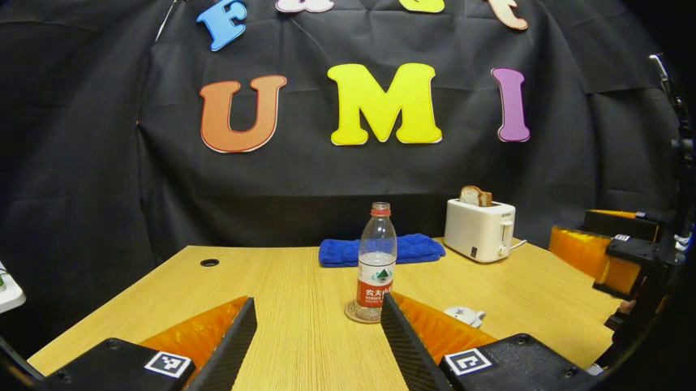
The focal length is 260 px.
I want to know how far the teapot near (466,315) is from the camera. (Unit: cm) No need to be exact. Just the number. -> 26
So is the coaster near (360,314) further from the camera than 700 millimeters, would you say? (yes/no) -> No
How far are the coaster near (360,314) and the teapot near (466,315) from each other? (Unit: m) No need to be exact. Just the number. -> 0.17
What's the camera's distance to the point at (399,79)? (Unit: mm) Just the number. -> 700
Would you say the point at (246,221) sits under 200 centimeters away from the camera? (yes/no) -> Yes
